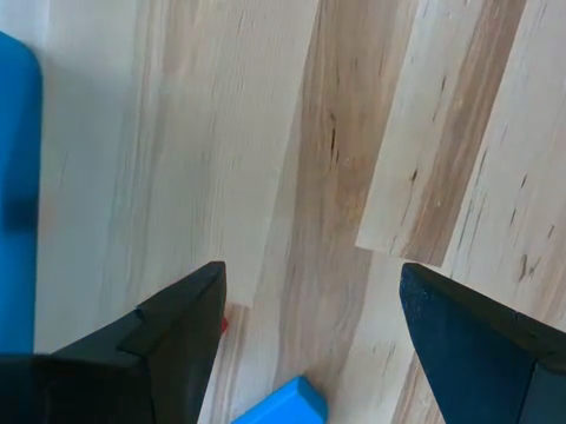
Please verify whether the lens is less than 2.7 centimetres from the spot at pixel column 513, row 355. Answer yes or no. No
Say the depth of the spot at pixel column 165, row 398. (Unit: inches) 2.6 inches
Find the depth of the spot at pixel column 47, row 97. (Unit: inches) 8.0 inches
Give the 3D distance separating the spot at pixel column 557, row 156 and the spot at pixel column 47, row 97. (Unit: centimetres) 25.5 centimetres
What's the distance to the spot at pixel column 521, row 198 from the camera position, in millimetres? 177 millimetres
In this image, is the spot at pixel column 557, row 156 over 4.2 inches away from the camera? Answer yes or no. Yes
